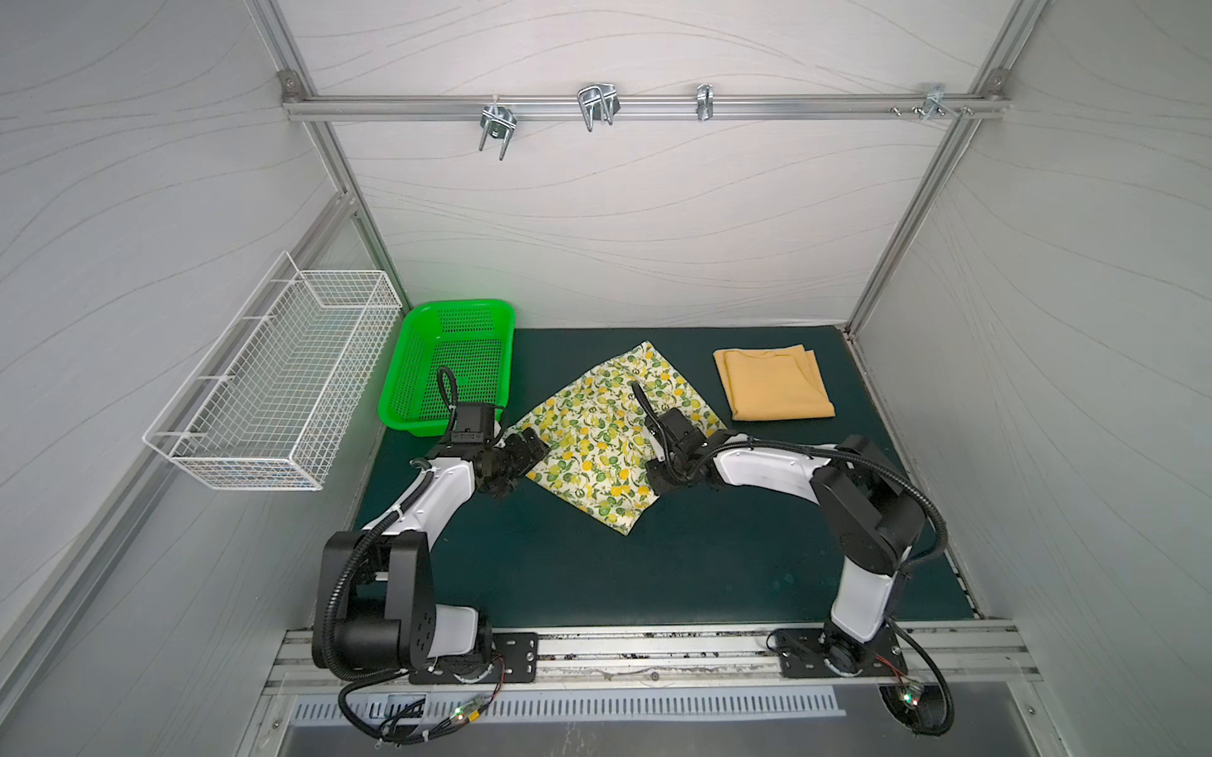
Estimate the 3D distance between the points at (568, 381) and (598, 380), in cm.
7.5
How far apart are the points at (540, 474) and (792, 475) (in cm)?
54.4
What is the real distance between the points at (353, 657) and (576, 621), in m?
0.452
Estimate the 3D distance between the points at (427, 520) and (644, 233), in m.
0.780
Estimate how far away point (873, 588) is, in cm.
56.2
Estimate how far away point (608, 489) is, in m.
0.931
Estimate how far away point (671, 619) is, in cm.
79.2
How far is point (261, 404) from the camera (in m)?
0.688
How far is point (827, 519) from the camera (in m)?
0.517
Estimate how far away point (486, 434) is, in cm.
74.1
